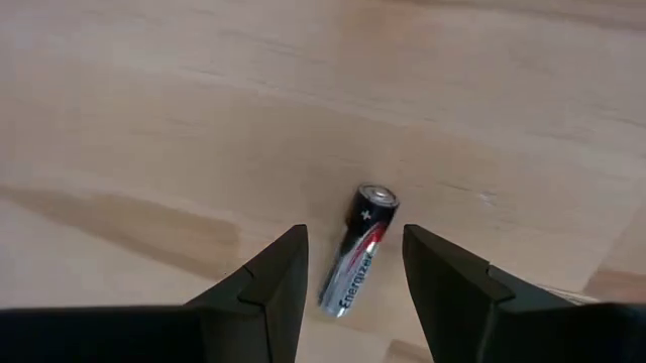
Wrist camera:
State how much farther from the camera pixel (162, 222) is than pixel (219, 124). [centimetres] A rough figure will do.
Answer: Close to 2 centimetres.
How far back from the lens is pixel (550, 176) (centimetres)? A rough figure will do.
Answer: I'd estimate 10 centimetres.
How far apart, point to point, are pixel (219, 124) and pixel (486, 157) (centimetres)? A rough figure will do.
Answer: My estimate is 9 centimetres.
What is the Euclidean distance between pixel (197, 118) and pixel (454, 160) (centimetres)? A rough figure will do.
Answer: About 9 centimetres, straight-line.
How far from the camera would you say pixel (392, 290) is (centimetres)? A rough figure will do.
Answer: Looks like 13 centimetres.
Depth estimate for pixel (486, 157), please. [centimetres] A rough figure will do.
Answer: The depth is 10 centimetres.
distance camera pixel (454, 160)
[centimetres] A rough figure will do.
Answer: I'd estimate 10 centimetres.
